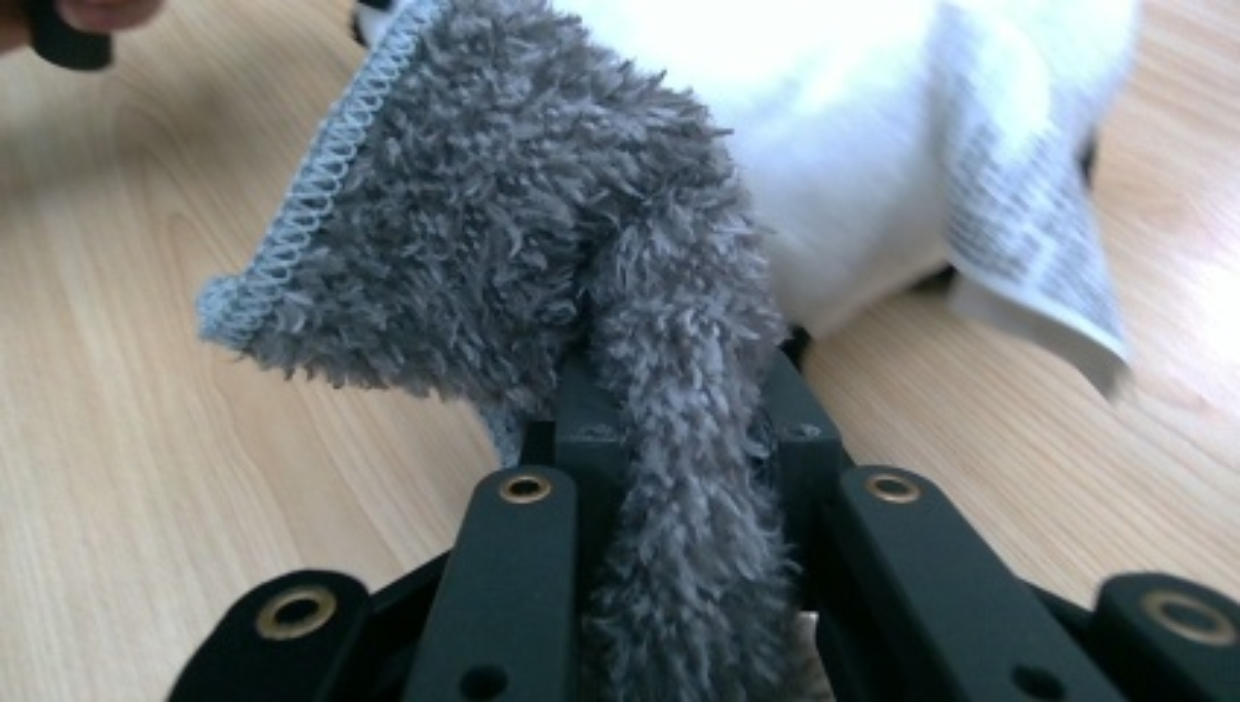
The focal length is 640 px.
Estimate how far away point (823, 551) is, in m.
0.074
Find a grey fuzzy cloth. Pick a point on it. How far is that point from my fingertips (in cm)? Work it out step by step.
Where the fingertips would meet: at (668, 387), depth ≈ 11.2 cm
Grey fuzzy cloth: at (513, 226), depth ≈ 9.0 cm
Forward = object depth - fingertip depth = 9.0 - 11.2 = -2.2 cm
Right of the fingertips ≈ -2.4 cm
Down from the fingertips ≈ -2.4 cm
Distance = √(forward² + right² + down²) = √((-2.2)² + (-2.4)² + (-2.4)²) = 4.0 cm
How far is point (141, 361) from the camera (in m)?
0.223
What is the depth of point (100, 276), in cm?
24.5
